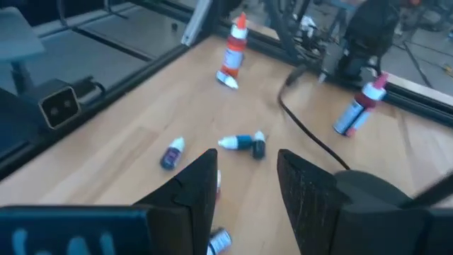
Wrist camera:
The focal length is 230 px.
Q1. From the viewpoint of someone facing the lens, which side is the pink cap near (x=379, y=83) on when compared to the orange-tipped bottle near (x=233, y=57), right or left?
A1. Left

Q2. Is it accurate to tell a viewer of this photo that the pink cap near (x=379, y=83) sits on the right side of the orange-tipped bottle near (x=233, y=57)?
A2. Yes

